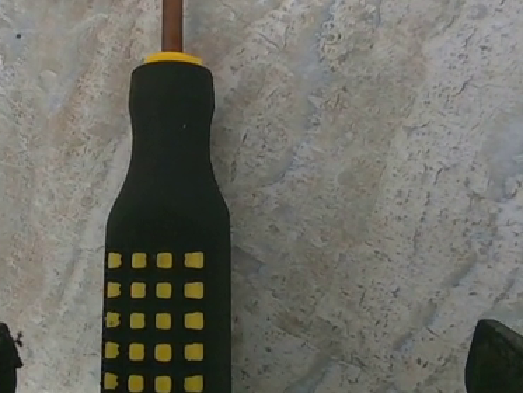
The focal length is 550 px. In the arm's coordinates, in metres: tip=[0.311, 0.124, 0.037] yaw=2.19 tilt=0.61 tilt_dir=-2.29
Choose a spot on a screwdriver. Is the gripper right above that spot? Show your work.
Screwdriver: pixel (167, 264)
Spot straight below the gripper: (262, 325)
Offset right in the image ≈ -0.015 m
Offset up in the image ≈ 0.015 m
Image right, in the arm's axes = (cos(yaw), sin(yaw)) = (cos(2.19), sin(2.19)) = (-0.580, 0.814)
Image up, in the arm's axes = (-sin(yaw), cos(yaw)) = (-0.814, -0.580)
Move = offset right × image right + offset up × image up = -0.015 × (-0.580, 0.814) + 0.015 × (-0.814, -0.580) = (-0.004, -0.021) m
Target = tip + move = (0.311, 0.124) + (-0.004, -0.021) = (0.307, 0.103) m
Distance to move = √((-0.004)² + (-0.021)²) = 0.021 m
Lined up (within 0.02 m)? 0.021 ≥ 0.02, so no
